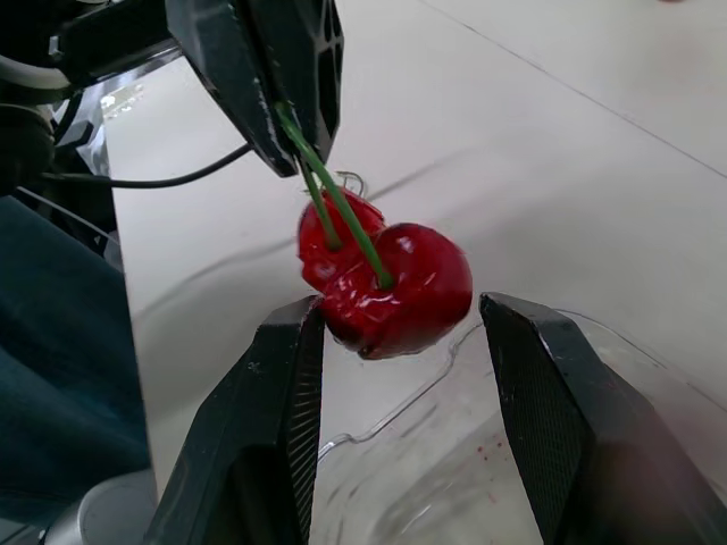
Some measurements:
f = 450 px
**What's the distance to point column 414, row 162 from the camera position?**
34.8 cm.

**Point column 702, row 160: less than 19 cm from camera? (Y/N)**
N.

**For this image, is point column 537, row 516 less than 11 cm away from the camera? (Y/N)**
Y.

**What's the camera depth reading for point column 307, row 26?**
6.9 cm.

**please estimate depth for point column 393, row 254**
8.8 cm.

